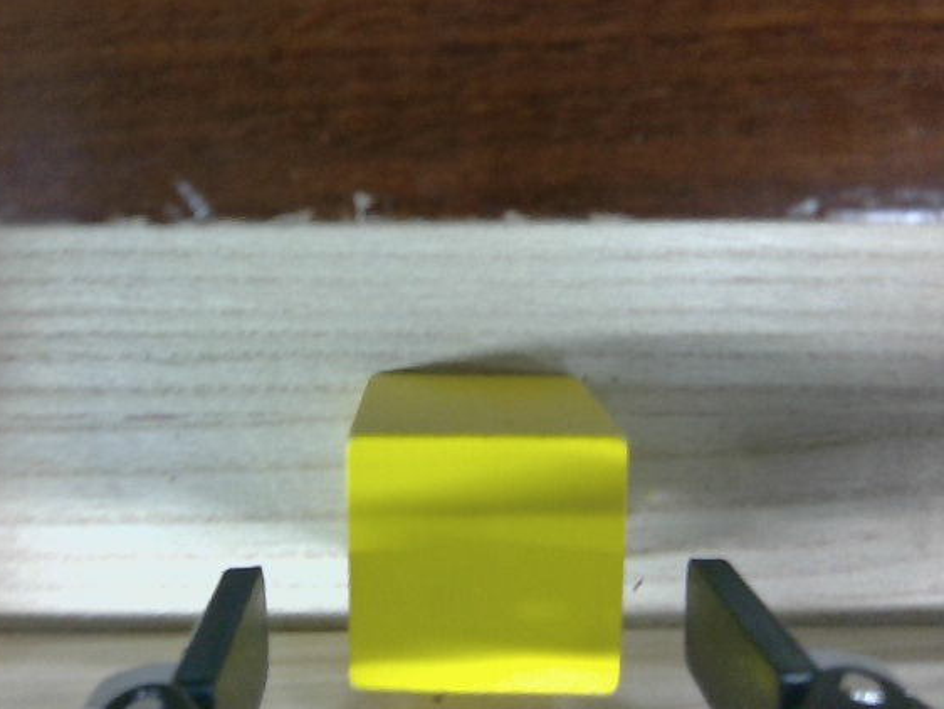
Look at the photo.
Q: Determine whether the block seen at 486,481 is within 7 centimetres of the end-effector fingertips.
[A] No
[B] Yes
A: [B] Yes
